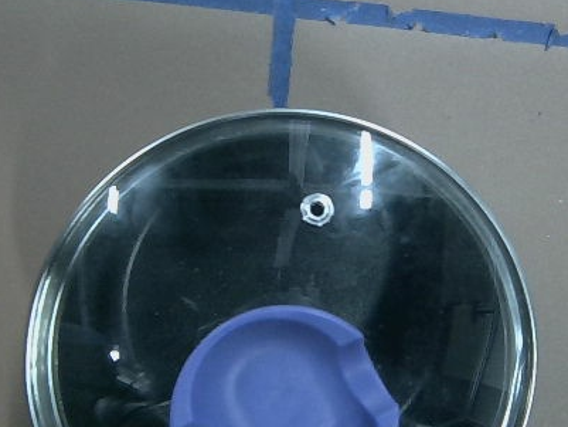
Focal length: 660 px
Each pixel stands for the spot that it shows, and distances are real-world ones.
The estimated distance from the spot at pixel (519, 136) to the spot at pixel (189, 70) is 6 inches.
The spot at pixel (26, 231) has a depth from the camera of 12 inches.
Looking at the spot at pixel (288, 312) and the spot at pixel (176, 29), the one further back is the spot at pixel (176, 29).
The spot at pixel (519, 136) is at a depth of 12 inches.
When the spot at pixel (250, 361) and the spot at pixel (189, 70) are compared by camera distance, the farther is the spot at pixel (189, 70).
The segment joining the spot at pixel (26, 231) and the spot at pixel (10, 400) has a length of 3 inches.
